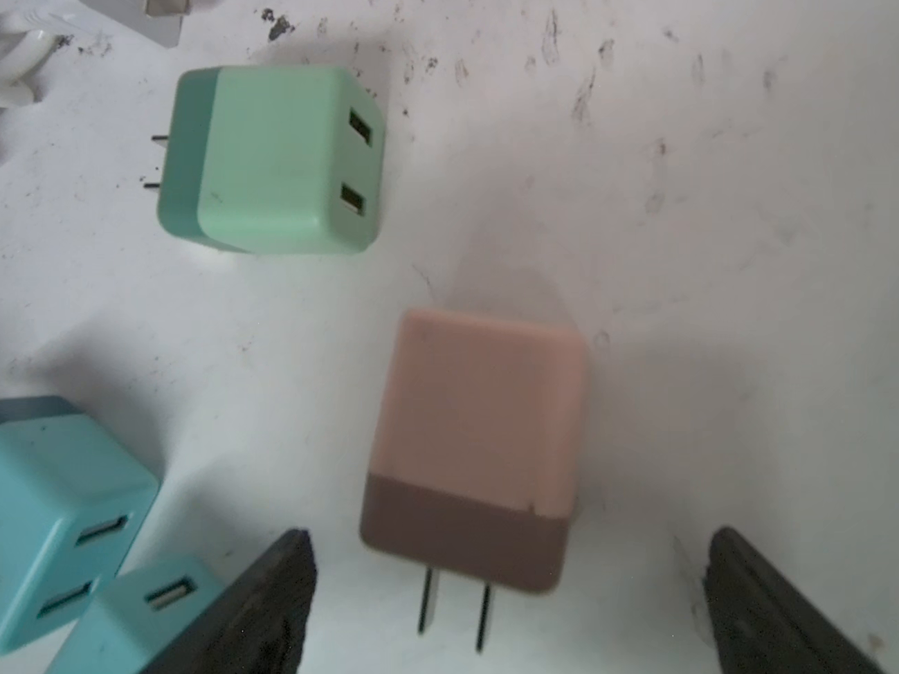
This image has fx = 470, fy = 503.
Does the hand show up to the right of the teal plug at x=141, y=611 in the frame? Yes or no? Yes
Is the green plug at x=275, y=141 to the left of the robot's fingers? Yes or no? Yes
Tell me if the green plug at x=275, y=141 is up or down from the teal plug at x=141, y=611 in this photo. up
